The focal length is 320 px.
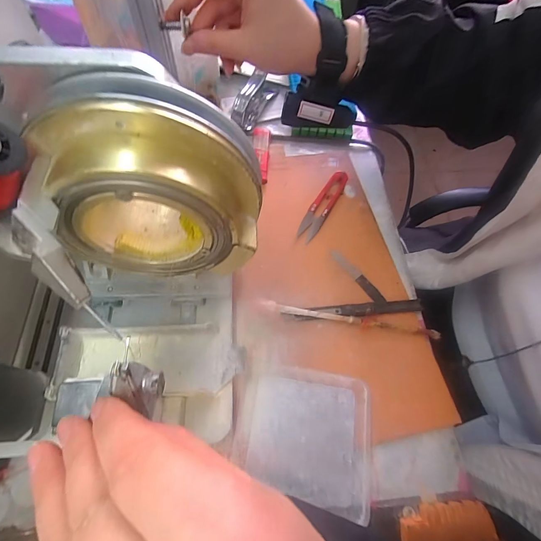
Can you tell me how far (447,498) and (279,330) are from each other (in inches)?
7.28

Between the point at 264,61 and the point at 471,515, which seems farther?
the point at 264,61

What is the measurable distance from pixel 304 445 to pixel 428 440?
0.343ft

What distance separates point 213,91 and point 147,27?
0.466ft

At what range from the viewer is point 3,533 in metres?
0.224

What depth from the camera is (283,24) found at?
260 millimetres

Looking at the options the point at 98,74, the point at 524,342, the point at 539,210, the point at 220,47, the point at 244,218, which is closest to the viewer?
the point at 98,74

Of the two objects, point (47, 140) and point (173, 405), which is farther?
point (173, 405)

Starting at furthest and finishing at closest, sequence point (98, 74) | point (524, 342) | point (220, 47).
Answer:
point (220, 47) > point (524, 342) > point (98, 74)

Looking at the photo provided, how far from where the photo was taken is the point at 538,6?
0.252 meters

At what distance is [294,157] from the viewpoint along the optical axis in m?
0.401

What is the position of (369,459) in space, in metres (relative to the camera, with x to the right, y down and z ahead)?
(0.079, 0.152, 0.253)

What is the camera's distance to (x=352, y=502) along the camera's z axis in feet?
0.788

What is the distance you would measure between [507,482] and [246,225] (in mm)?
288

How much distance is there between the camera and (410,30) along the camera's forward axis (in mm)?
284

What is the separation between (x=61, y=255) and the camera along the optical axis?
132 mm

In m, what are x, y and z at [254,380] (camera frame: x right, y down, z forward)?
(-0.014, 0.096, 0.274)

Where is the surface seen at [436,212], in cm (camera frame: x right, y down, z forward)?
(27.3, -9.5, 52.0)

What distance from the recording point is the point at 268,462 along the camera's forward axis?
24.7 cm

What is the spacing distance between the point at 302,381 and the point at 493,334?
20.6 centimetres

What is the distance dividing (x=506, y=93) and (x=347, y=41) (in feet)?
0.544

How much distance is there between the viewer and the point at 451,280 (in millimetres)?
313
